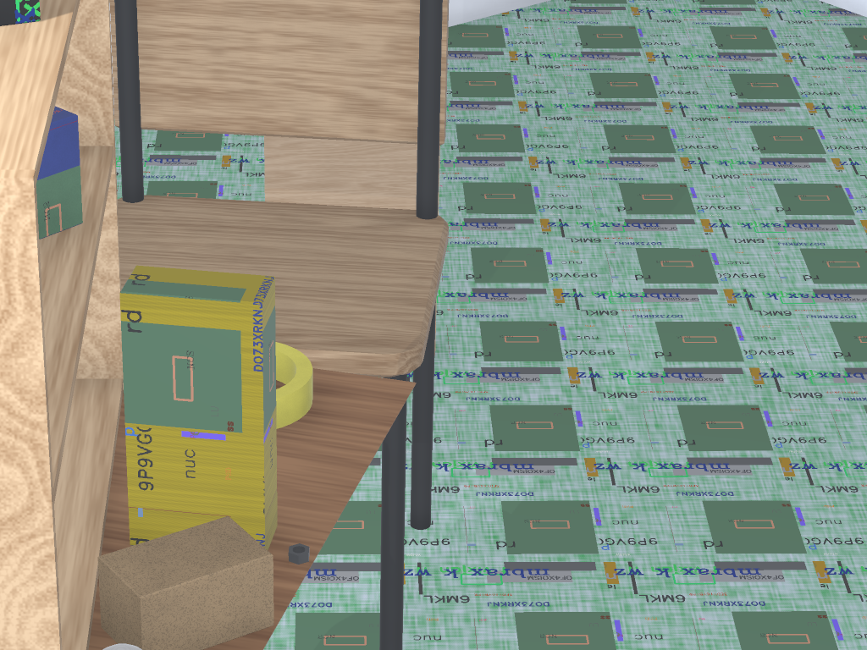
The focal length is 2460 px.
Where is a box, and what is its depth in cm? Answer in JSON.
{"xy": [187, 588], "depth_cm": 143.8}
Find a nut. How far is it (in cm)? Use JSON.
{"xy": [299, 553], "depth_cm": 155.0}
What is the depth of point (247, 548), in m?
1.471
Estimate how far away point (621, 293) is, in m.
4.009
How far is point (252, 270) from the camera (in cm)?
298.1
